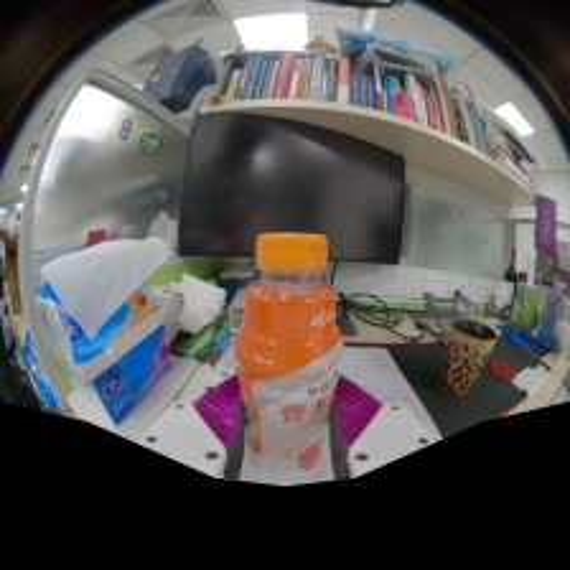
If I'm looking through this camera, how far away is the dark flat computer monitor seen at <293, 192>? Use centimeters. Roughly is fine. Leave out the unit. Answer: 47
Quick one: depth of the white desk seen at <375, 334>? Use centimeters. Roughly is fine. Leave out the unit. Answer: 48
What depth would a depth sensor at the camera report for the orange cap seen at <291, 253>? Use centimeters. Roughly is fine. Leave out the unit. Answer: 9
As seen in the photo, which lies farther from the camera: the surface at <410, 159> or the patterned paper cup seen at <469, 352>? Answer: surface at <410, 159>
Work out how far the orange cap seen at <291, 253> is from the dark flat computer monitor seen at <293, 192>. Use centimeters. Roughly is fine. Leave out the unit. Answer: 42
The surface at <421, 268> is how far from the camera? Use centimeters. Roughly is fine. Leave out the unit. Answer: 62
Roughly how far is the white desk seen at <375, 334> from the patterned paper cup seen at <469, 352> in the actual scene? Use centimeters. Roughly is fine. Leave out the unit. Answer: 27
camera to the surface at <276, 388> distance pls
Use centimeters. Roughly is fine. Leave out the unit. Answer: 9
